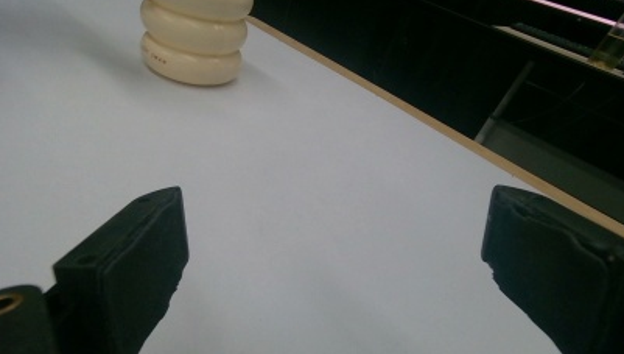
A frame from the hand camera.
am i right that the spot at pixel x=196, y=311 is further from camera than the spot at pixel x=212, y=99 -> nope
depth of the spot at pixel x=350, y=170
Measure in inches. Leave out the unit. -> 11.9
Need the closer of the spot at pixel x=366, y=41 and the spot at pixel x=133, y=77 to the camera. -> spot at pixel x=133, y=77
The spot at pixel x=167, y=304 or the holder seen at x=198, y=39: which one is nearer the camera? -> spot at pixel x=167, y=304
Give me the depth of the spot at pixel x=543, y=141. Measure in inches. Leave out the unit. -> 59.5
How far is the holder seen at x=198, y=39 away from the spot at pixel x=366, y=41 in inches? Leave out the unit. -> 55.5
